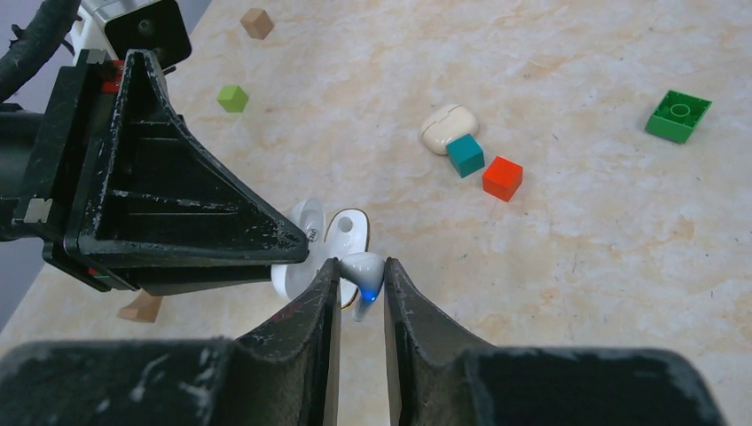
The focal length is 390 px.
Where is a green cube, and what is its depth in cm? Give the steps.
Position in the image: (680, 111)
Endpoints: (663, 138), (689, 96)
Span in the image = sqrt((689 - 663)^2 + (138 - 96)^2) = 49 px
Actual span: about 3.9 cm
Distance = focal length * actual span / span in the image = 390 * 3.9 / 49 = 31.0 cm
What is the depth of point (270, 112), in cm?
49.2
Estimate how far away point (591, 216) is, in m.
0.313
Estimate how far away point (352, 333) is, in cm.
32.6
